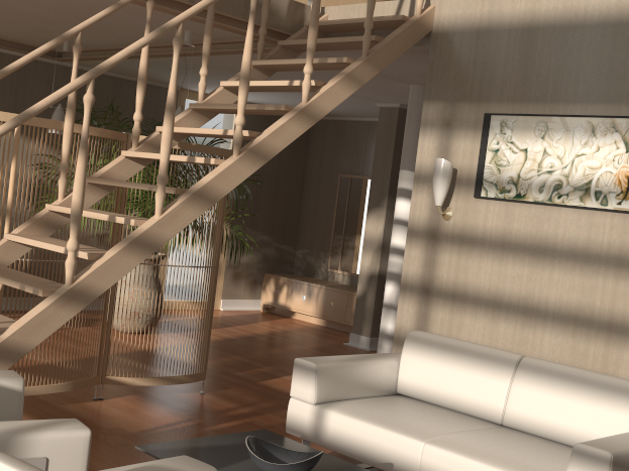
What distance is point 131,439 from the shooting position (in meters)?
4.79

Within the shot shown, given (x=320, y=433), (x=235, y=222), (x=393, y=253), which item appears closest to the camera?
(x=320, y=433)

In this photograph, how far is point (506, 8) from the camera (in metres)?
5.06

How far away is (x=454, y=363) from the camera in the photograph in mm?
4595

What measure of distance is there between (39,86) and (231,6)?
3534mm

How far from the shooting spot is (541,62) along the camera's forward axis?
16.0 ft

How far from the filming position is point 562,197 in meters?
4.71

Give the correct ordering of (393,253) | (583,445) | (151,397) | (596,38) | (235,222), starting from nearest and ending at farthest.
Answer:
(583,445) → (596,38) → (151,397) → (393,253) → (235,222)

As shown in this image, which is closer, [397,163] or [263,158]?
[263,158]

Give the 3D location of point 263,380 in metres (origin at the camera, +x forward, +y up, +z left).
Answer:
(6.68, -1.08, 0.38)

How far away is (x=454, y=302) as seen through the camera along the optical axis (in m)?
5.20

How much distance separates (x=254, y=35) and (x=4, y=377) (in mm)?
3201

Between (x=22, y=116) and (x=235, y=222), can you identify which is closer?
(x=22, y=116)

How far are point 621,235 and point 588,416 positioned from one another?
99cm

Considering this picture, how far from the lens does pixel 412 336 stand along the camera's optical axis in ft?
15.9

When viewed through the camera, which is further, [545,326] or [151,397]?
[151,397]

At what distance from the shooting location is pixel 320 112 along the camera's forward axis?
488 cm

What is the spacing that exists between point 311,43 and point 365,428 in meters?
2.04

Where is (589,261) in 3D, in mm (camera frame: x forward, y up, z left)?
(4593, -136, -1428)

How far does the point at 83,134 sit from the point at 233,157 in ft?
2.76

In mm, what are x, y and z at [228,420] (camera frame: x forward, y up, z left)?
(5418, -1115, 516)

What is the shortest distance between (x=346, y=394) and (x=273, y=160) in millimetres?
6387

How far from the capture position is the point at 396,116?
8622 mm
